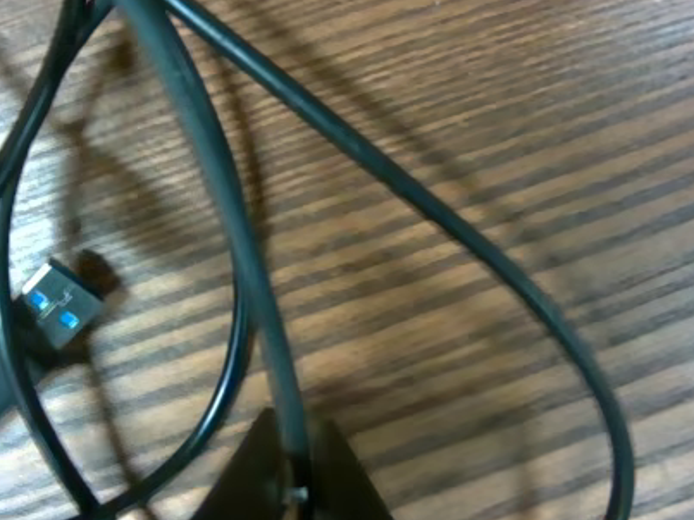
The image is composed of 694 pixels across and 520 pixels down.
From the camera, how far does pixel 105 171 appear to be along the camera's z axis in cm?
10.0

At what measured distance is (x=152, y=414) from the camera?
0.340ft

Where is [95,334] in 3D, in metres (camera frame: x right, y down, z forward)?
(-0.047, 0.014, 0.101)

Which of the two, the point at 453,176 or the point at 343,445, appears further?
the point at 453,176

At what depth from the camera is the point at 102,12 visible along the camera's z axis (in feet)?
0.316

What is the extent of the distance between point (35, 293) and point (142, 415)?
3.0 centimetres

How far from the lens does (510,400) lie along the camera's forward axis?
111 mm

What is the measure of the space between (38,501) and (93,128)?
7.2 centimetres

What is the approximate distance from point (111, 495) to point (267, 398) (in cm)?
3.5

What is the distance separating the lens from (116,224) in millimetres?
101

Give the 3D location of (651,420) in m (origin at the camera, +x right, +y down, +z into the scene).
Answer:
(0.060, 0.032, 0.115)

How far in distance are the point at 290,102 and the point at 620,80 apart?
0.065 metres

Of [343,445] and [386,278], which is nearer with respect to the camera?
[343,445]

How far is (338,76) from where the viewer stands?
104mm

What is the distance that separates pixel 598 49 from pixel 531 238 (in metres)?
0.038

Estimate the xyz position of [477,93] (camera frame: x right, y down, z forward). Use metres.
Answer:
(0.024, -0.031, 0.107)

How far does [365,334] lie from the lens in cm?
10.7

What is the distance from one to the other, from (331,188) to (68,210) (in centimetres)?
4.9

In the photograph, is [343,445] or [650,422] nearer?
[343,445]

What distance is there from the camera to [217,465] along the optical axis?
0.348 ft

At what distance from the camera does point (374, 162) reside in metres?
0.100
